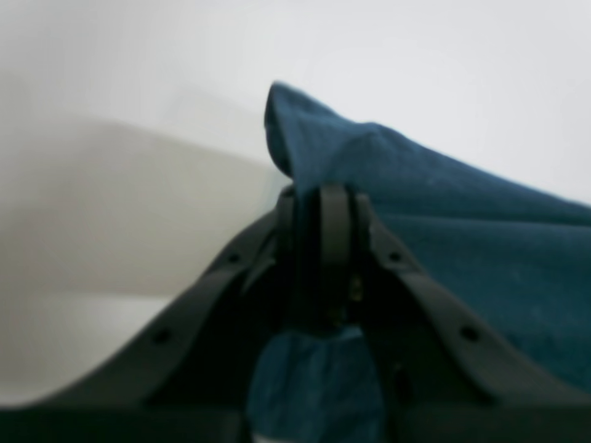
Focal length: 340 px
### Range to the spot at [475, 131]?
18.6 cm

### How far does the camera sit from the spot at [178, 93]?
19.8 cm

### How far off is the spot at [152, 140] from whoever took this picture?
19.5 cm

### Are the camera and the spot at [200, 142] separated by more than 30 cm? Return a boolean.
false

